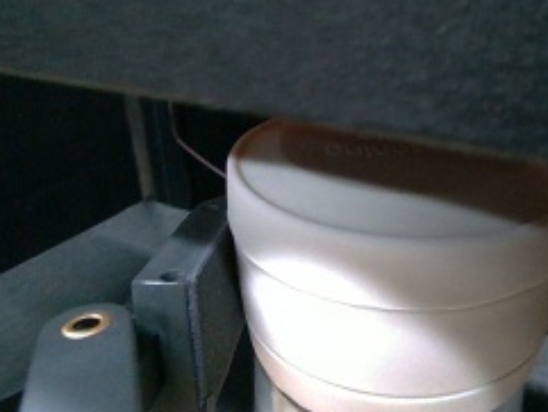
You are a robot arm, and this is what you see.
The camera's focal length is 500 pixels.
is the white cylindrical container @ (399,283) closer than 4 cm to the camera
Yes or no?
Answer: no
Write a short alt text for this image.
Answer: White round object among dark parts
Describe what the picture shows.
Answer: A large white rounded object with horizontal seams sits beneath a dark overhanging surface, next to dark gray parts, one of which has a gold-rimmed hole.
Give an estimate of the distance between pixel (421,394) and the white cylindrical container @ (399,283).
Answer: About 1.9 cm apart.
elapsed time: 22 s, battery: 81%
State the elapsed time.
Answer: 22 seconds
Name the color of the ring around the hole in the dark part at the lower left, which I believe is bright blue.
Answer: Gold
